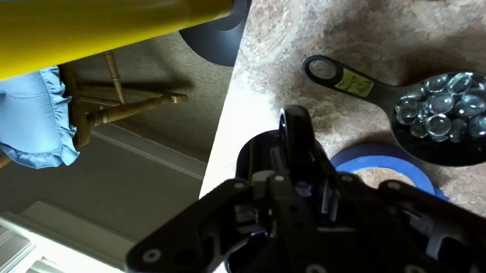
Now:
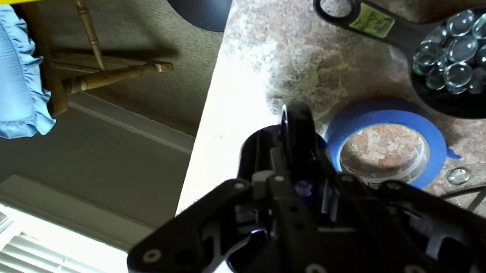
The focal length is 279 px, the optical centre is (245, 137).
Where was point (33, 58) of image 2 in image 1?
[63, 98]
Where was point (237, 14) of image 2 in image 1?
[240, 71]
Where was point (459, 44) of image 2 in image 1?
[437, 99]
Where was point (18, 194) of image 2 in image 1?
[41, 219]
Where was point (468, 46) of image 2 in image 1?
[445, 101]
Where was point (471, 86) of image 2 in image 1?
[451, 135]
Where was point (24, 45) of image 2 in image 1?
[55, 87]
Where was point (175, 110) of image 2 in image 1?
[189, 138]
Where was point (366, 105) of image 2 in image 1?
[358, 149]
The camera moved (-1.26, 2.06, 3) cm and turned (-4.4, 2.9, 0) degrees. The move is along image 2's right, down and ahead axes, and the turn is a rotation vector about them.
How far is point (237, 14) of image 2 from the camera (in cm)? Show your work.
Same point in image 1: (240, 71)
Lens distortion: small
With the camera's turn undone = (240, 71) rotated by (4.4, -2.9, 0) degrees = (226, 48)
Parallax in y = 48 - 14 = 34 px
Pixels from centre = 48 - 137 = -89 px
Depth = (focal length · move down - pixels from centre · move ahead) / parallax = (279 · 2.06 - (-89) · 3) / 34 = (574.74 - (-267)) / 34 = 841.74 / 34 = 24.8 cm
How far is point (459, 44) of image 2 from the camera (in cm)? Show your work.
Same point in image 1: (437, 99)
Lens distortion: small
With the camera's turn undone = (437, 99) rotated by (4.4, -2.9, 0) degrees = (419, 79)
Parallax in x = 419 - 459 = -40 px
Pixels from centre = 419 - 245 = 174 px
Depth = (focal length · move right - pixels from centre · move ahead) / parallax = (279 · (-1.26) - 174 · 3) / (-40) = (-351.54 - 522) / (-40) = -873.54 / (-40) = 21.8 cm
